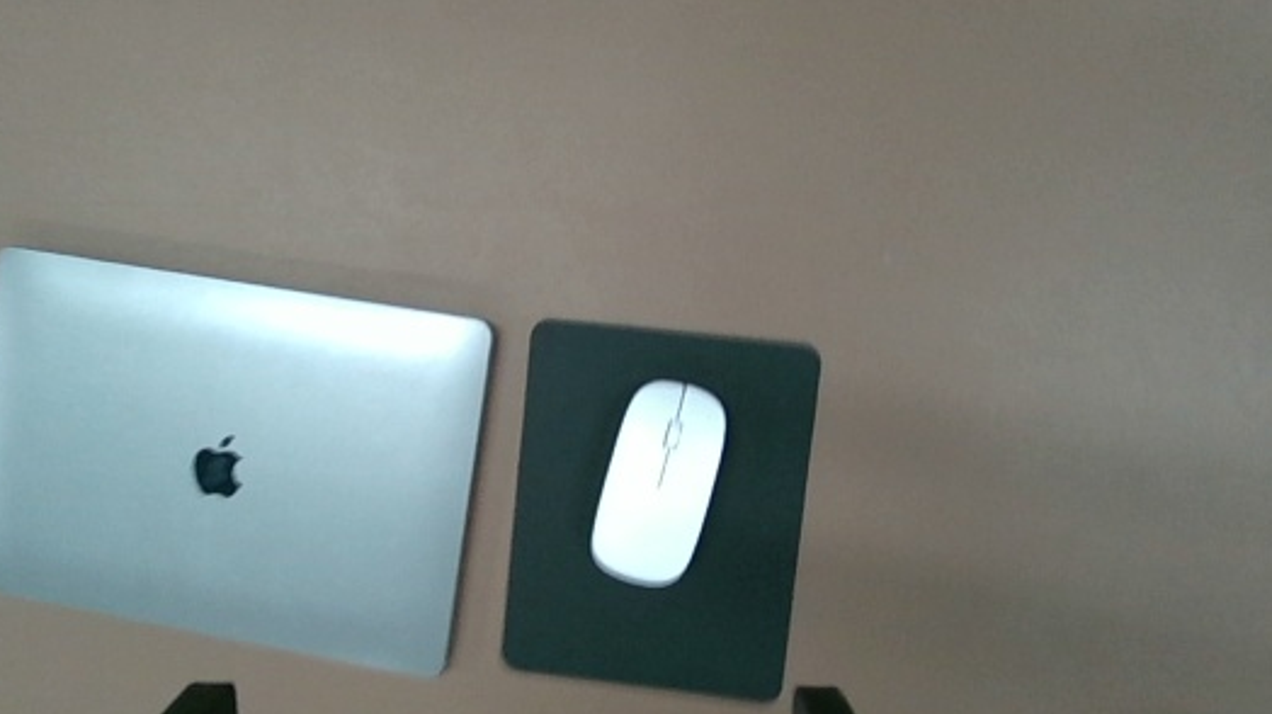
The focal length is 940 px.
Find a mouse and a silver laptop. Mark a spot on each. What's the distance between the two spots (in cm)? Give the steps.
Mouse: pixel (666, 460), depth ~ 51.7 cm
Silver laptop: pixel (217, 455), depth ~ 55.7 cm
Gap across the image ~ 26.2 cm
Depth gap = 55.7 - 51.7 = 4.0 cm
Straight-line distance = sqrt(gap across the image**2 + depth gap**2) = sqrt(26.2**2 + 4.0**2) = 26.5 cm
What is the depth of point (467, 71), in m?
0.534
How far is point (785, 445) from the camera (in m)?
0.532
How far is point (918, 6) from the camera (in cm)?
51.2
